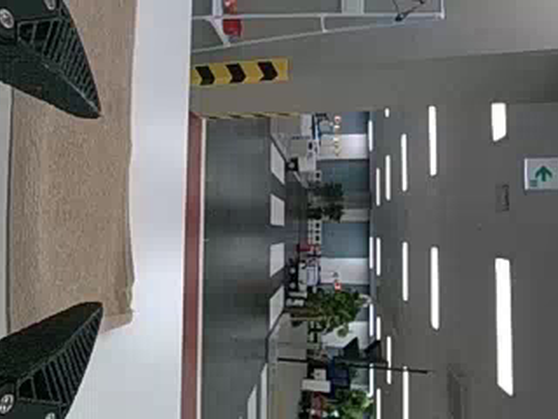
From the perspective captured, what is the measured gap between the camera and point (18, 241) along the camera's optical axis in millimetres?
280

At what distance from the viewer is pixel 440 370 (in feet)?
19.503

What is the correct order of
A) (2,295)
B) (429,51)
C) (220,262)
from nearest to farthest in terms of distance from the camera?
(2,295), (429,51), (220,262)

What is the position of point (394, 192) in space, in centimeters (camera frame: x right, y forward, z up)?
(267.3, 903.3, 38.7)

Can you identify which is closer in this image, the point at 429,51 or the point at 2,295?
the point at 2,295

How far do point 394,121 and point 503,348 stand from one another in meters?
5.871

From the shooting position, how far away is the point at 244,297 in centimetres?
484.5

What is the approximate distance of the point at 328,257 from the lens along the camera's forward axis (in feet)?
32.348

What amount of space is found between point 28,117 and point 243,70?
207.1cm

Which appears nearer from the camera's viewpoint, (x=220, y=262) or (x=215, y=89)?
(x=215, y=89)

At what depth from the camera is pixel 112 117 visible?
391mm

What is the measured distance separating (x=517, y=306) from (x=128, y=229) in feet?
13.093

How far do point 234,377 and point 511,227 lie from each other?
3.246 metres

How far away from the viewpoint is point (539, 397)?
318.0cm

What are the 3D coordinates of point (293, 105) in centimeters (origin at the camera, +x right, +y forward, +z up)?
(10.1, 274.1, 74.8)

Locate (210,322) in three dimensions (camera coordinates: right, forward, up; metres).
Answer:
(-0.649, 3.505, -1.052)

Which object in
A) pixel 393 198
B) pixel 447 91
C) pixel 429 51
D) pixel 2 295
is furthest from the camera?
pixel 393 198

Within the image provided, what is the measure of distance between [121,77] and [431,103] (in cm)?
268.5

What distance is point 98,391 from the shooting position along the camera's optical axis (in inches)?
15.11

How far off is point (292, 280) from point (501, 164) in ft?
20.839

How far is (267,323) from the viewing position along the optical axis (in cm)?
639.0

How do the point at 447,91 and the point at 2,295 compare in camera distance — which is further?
the point at 447,91

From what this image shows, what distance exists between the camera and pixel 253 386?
5.198m
